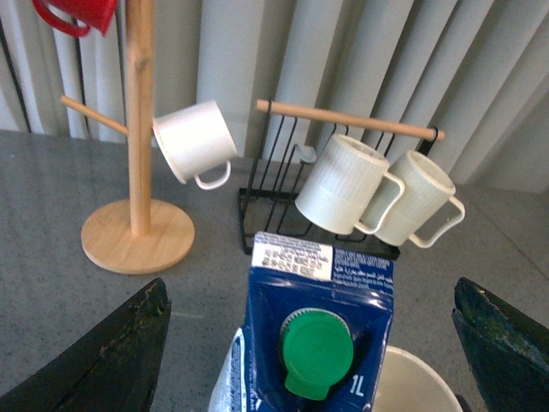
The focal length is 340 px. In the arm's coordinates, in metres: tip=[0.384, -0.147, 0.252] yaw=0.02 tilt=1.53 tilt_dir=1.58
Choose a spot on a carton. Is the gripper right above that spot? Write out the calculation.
Carton: at (319, 287)
Where the gripper would land: (256, 397)
Gap right in the picture ≈ 0.020 m
Gap up in the picture ≈ 0.036 m
Picture right, in the arm's axes = (cos(yaw), sin(yaw)) = (cos(0.02), sin(0.02)) = (1.000, 0.020)
Picture up, in the arm's axes = (-sin(yaw), cos(yaw)) = (-0.020, 1.000)
Move = gap right * picture right + gap up * picture up = 0.020 * (1.000, 0.020) + 0.036 * (-0.020, 1.000) = (0.019, 0.036) m
Goal = tip + move = (0.384, -0.147) + (0.019, 0.036) = (0.403, -0.111) m
Length of the move = sqrt(0.019^2 + 0.036^2) = 0.041 m
Lined up (within 0.02 m)? 0.041 >= 0.02, so no
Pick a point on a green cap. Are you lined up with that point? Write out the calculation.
Green cap: at (317, 354)
Where the gripper would land: (256, 397)
Gap right in the picture ≈ 0.021 m
Gap up in the picture ≈ 0.014 m
Picture right, in the arm's axes = (cos(yaw), sin(yaw)) = (cos(0.02), sin(0.02)) = (1.000, 0.020)
Picture up, in the arm's axes = (-sin(yaw), cos(yaw)) = (-0.020, 1.000)
Move = gap right * picture right + gap up * picture up = 0.021 * (1.000, 0.020) + 0.014 * (-0.020, 1.000) = (0.021, 0.014) m
Goal = tip + move = (0.384, -0.147) + (0.021, 0.014) = (0.405, -0.133) m
Length of the move = sqrt(0.021^2 + 0.014^2) = 0.025 m
Lined up (within 0.02 m)? 0.025 >= 0.02, so no
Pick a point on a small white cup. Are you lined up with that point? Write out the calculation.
Small white cup: at (196, 142)
Where the gripper would land: (256, 397)
Gap right in the picture ≈ -0.070 m
Gap up in the picture ≈ 0.246 m
Picture right, in the arm's axes = (cos(yaw), sin(yaw)) = (cos(0.02), sin(0.02)) = (1.000, 0.020)
Picture up, in the arm's axes = (-sin(yaw), cos(yaw)) = (-0.020, 1.000)
Move = gap right * picture right + gap up * picture up = -0.070 * (1.000, 0.020) + 0.246 * (-0.020, 1.000) = (-0.075, 0.245) m
Goal = tip + move = (0.384, -0.147) + (-0.075, 0.245) = (0.309, 0.098) m
Length of the move = sqrt((-0.075)^2 + 0.245^2) = 0.256 m
Lined up (within 0.02 m)? 0.256 >= 0.02, so no
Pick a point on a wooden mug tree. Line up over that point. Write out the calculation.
Wooden mug tree: at (138, 233)
Where the gripper would land: (256, 397)
Gap right in the picture ≈ -0.123 m
Gap up in the picture ≈ 0.253 m
Picture right, in the arm's axes = (cos(yaw), sin(yaw)) = (cos(0.02), sin(0.02)) = (1.000, 0.020)
Picture up, in the arm's axes = (-sin(yaw), cos(yaw)) = (-0.020, 1.000)
Move = gap right * picture right + gap up * picture up = -0.123 * (1.000, 0.020) + 0.253 * (-0.020, 1.000) = (-0.128, 0.251) m
Goal = tip + move = (0.384, -0.147) + (-0.128, 0.251) = (0.256, 0.104) m
Length of the move = sqrt((-0.128)^2 + 0.251^2) = 0.282 m
Lined up already (within 0.02 m)? 0.282 >= 0.02, so no
